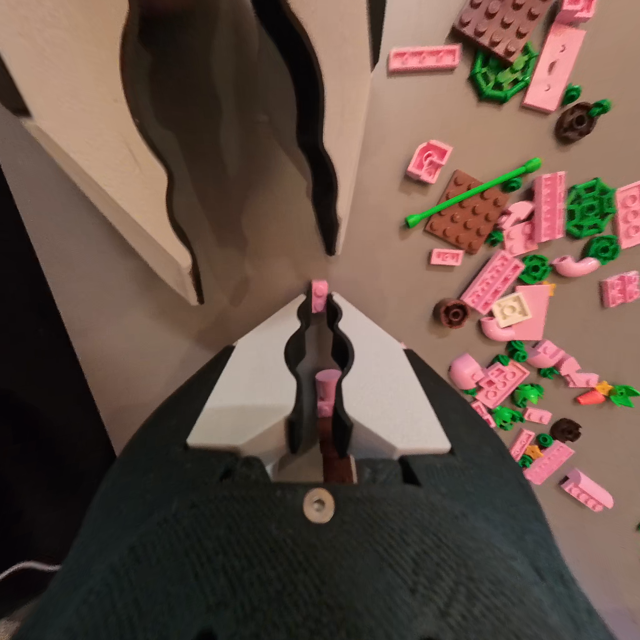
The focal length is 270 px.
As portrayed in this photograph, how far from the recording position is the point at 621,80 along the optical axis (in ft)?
0.422

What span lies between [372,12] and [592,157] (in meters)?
0.139

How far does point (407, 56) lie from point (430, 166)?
4.8cm

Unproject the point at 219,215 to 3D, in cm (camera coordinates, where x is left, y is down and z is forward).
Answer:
(5.4, -5.6, 14.4)

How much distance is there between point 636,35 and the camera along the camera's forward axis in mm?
124

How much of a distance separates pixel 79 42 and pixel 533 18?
172 millimetres

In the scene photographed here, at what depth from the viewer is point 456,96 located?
0.131 metres

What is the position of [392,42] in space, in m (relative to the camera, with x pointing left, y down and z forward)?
(-0.034, -0.129, 0.125)

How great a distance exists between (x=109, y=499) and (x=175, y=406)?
23mm

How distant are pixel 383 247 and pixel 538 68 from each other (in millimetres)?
104

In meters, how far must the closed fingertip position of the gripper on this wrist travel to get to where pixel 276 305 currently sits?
0.026

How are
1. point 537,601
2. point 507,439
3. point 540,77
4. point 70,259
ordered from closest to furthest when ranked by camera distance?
point 537,601
point 540,77
point 70,259
point 507,439

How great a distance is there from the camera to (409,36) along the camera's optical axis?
0.125m

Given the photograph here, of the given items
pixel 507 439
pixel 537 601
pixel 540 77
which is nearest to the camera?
pixel 537 601

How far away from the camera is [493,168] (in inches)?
5.45

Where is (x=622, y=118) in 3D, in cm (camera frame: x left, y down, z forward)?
(-14.9, -9.9, 13.2)

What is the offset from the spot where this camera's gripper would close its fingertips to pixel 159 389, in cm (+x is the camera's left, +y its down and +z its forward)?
(10.1, 5.8, 1.7)

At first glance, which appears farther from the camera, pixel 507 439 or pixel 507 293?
pixel 507 439

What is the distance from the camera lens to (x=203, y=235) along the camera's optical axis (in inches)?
5.78

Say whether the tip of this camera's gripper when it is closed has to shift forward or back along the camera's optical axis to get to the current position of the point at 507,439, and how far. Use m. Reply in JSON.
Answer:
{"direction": "forward", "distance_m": 0.027}

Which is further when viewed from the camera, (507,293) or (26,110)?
(507,293)

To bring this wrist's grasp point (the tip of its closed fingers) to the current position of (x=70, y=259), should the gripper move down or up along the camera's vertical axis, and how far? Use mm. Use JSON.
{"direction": "up", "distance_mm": 19}

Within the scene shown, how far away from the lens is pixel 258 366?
3.41 inches

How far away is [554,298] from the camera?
0.510ft

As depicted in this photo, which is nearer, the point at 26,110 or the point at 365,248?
the point at 26,110

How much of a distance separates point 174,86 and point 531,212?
191 millimetres

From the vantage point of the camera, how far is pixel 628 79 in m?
0.128
